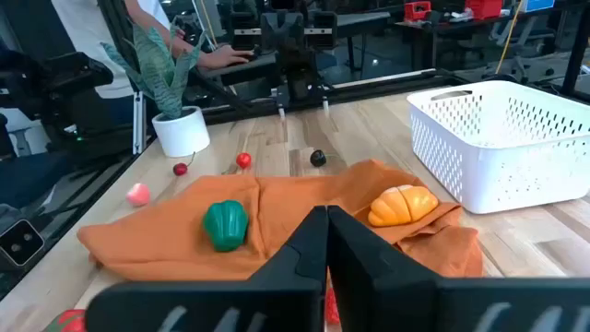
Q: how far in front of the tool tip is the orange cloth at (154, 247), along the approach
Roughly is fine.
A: Estimated 17 cm.
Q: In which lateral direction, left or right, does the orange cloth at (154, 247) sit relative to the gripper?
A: Going by the photo, left.
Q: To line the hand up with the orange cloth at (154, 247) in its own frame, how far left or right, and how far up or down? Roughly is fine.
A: Shift 17 cm to the left and 14 cm down.
